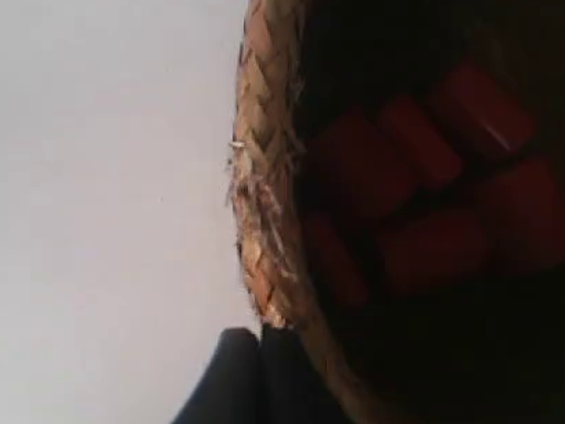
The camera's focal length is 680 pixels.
Input: What's the distance to the spot at 503,247 from the camera position in cm? Answer in JSON.
Output: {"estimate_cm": 35.8}
Input: Tell me if the spot at 413,81 is nearer to the camera than 21 cm. Answer in JSON.
Output: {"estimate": false}
Input: What's the distance from my viewpoint to the spot at 479,252 in cm? Answer in JSON.
Output: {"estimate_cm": 35.9}
Input: Could you estimate how far the spot at 344,10 is from the camera in cm? Answer in JSON.
Output: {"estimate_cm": 38.9}
Input: Is the separation between the spot at 370,239 and the camera under 80 cm? Answer in JSON.
Output: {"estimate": true}
Input: Let me know the depth of the spot at 407,11. Measure in cm. Answer in JSON.
Output: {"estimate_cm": 39.6}
Input: Compute the depth of the spot at 549,11 in camera coordinates. Measure in cm. Answer in JSON.
Output: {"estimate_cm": 35.9}
